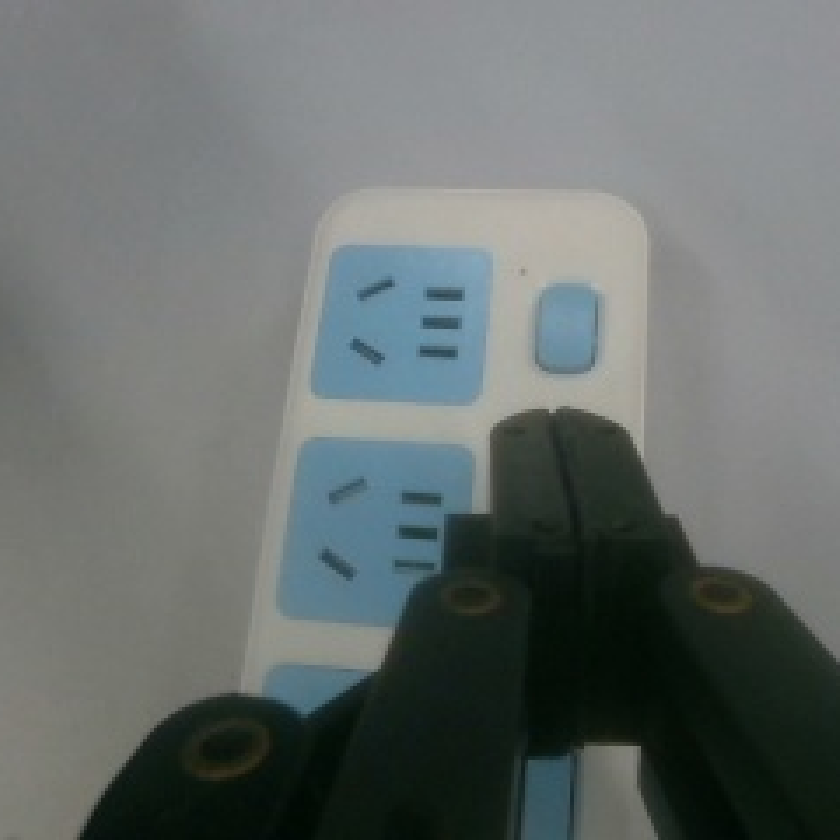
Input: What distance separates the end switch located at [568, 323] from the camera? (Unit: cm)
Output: 14.8cm
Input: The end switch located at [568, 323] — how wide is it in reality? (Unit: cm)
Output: 1.1cm
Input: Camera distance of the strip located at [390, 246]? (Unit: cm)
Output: 15.8cm
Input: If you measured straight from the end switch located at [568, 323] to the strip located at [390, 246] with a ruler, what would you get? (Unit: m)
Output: 0.041m
